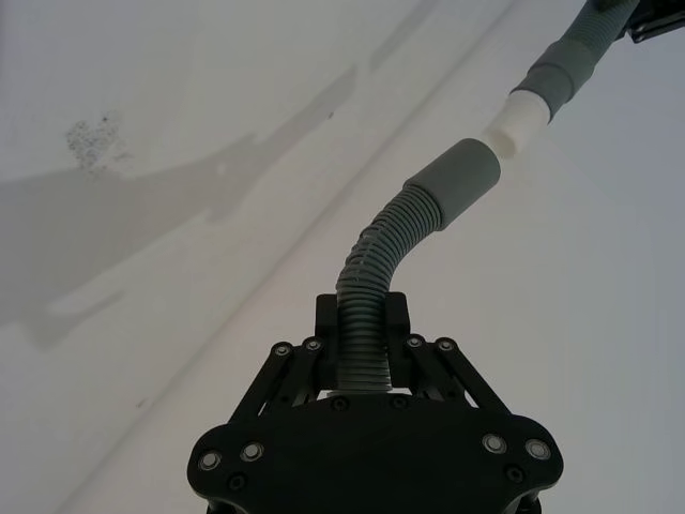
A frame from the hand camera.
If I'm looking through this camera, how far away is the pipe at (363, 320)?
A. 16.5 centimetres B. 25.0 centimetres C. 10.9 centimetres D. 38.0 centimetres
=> A
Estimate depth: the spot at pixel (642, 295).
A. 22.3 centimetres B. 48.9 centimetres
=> B
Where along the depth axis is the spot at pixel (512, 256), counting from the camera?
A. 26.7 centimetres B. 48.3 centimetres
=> B
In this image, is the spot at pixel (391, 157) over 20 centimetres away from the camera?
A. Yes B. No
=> A
